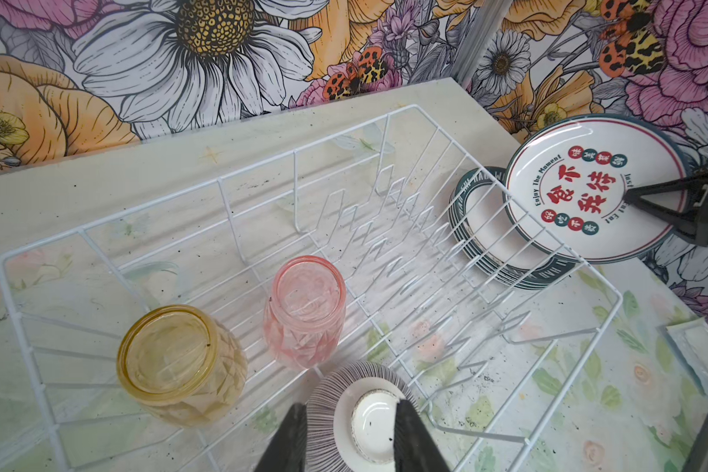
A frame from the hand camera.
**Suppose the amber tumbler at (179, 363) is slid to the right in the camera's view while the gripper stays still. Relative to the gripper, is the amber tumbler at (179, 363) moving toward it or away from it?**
toward it

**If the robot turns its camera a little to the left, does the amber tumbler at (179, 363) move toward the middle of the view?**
yes

